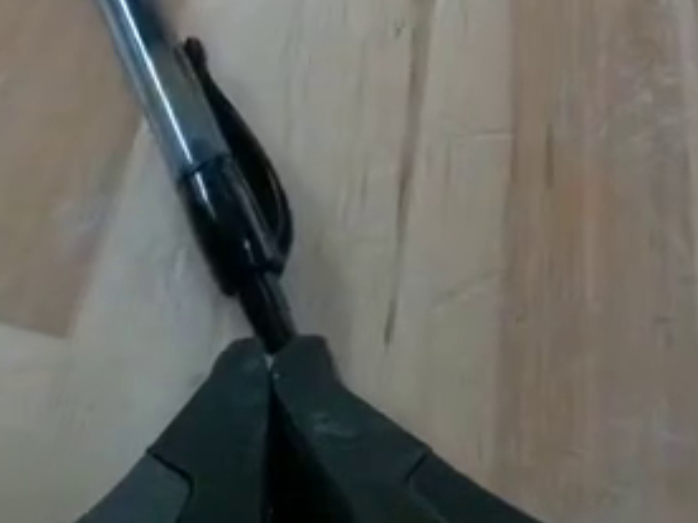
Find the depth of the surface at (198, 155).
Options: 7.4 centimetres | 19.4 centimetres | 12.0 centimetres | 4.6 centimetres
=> 12.0 centimetres
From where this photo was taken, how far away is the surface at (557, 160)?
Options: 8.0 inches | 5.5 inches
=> 5.5 inches
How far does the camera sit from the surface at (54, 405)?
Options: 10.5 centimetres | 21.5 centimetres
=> 10.5 centimetres
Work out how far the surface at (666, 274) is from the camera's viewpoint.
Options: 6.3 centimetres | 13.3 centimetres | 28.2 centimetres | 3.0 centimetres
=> 13.3 centimetres
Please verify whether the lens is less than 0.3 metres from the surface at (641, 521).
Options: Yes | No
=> Yes
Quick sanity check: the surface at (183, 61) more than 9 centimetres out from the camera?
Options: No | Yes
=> Yes
